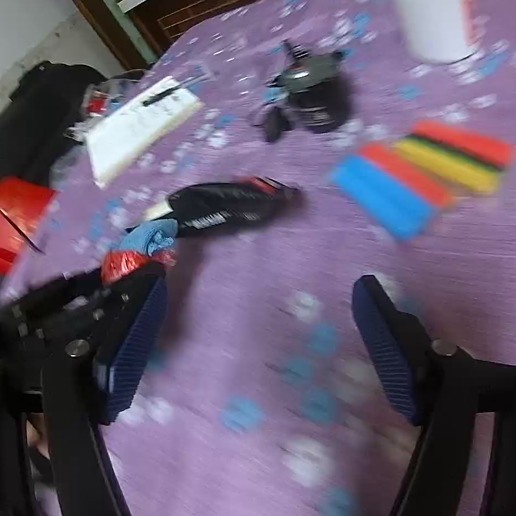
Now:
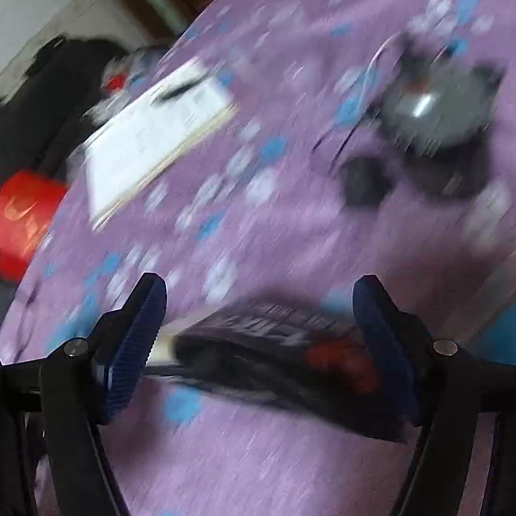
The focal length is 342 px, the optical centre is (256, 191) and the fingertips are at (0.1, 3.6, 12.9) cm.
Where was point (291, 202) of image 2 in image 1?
[234, 144]
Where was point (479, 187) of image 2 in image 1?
[342, 120]
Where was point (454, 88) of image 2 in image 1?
[317, 63]
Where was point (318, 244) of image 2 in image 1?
[249, 160]
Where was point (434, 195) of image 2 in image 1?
[315, 127]
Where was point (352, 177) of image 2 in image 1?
[269, 125]
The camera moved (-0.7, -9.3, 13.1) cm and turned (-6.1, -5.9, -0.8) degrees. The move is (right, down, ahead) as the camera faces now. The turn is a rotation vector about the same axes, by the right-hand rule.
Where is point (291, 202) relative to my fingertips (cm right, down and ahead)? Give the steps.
Match in image 1: (234, 144)
Lens distortion: small
Corrected for the turn = (234, 144) rotated by (6.1, 5.9, 0.8) degrees = (270, 106)
Parallax in y = 106 − 202 = -96 px
Pixels from centre = 106 − 191 = -85 px
Depth = (focal length × move down − pixels from centre × move ahead) / parallax = (342 × (-9.3) − (-85) × 13.1) / (-96) = (-3180.6 − (-1113.5)) / (-96) = -2067.1 / (-96) = 21.5 cm
Right of the camera = (x − centre x) × depth / focal length = (291 − 256) × 21.5 / 342 = 2.2 cm
Down from the camera = (y − centre y) × depth / focal length = (202 − 191) × 21.5 / 342 = 0.7 cm
Offset = (right, down, depth) − fingertips = (2.2, 0.7, 21.5) − (0.1, 3.6, 12.9) = (2.1, -2.9, 8.6) cm
Is that point where the fingertips would close? no
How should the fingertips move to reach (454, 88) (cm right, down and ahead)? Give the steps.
Match in image 1: (317, 63)
Lens distortion: too large to triangulate
Estimated depth ≈ 13.4 cm
Right of the camera ≈ 9.1 cm
Down from the camera ≈ -4.8 cm
Offset = (right, down, depth) − fingertips = (9.1, -4.8, 13.4) − (0.1, 3.6, 12.9) = (9.0, -8.4, 0.5) cm
Is that point where the fingertips would close? no
